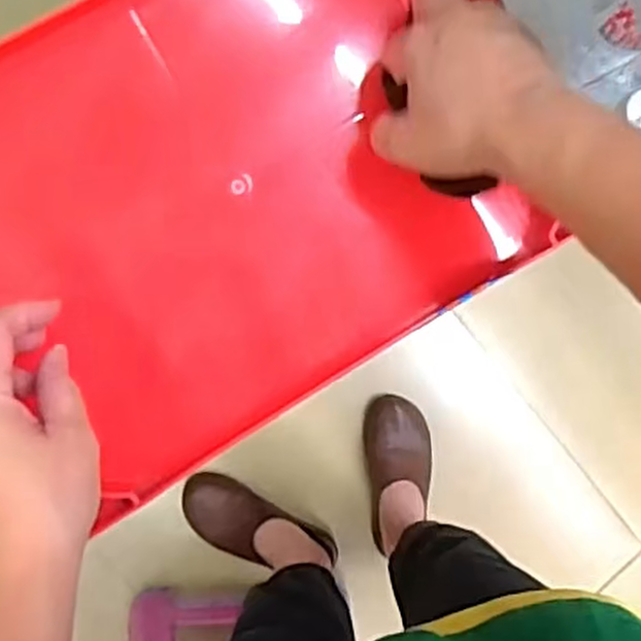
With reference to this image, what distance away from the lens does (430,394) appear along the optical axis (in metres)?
1.18

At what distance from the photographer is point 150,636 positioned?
99.2cm

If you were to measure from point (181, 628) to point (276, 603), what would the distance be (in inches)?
9.79

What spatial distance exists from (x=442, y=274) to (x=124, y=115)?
19.8 centimetres

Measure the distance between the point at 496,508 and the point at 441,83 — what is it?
0.94 meters

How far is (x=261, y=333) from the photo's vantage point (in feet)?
1.48

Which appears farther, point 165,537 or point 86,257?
point 165,537

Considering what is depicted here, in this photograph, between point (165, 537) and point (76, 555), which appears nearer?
point (76, 555)

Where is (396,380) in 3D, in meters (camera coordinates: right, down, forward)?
(0.111, 0.088, 1.174)

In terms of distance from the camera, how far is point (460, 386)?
118.4 centimetres

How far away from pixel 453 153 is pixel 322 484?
877 mm

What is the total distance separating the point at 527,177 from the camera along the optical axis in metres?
0.34

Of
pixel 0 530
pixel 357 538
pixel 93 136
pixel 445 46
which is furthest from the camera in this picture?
pixel 357 538

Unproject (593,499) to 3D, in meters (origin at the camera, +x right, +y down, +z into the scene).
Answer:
(0.417, 0.273, 1.223)

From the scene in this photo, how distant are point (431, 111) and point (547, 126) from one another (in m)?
0.06

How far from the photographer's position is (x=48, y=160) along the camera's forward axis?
0.44 meters

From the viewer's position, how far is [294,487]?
1.18 meters

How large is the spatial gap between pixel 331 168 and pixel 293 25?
0.257ft

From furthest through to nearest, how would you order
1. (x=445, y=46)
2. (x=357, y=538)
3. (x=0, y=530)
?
(x=357, y=538) → (x=445, y=46) → (x=0, y=530)

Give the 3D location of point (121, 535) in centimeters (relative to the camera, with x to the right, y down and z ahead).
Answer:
(-28.0, 30.2, 113.6)

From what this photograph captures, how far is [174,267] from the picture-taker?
45.1 centimetres

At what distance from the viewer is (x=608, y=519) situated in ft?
4.02

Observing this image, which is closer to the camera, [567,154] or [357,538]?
[567,154]
